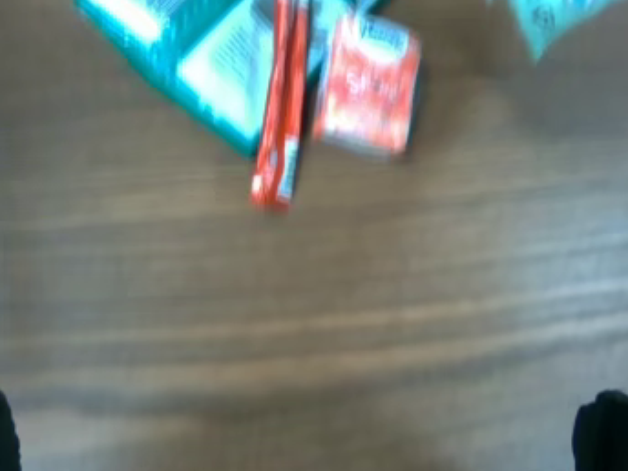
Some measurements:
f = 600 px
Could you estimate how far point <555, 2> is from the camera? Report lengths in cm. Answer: 24.2 cm
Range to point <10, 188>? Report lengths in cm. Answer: 32.7 cm
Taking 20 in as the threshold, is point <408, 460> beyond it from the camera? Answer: Nope
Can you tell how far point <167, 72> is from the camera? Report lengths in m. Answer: 0.336 m
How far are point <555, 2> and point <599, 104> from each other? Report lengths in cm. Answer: 19.3 cm
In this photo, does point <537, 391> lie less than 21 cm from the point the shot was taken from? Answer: Nope
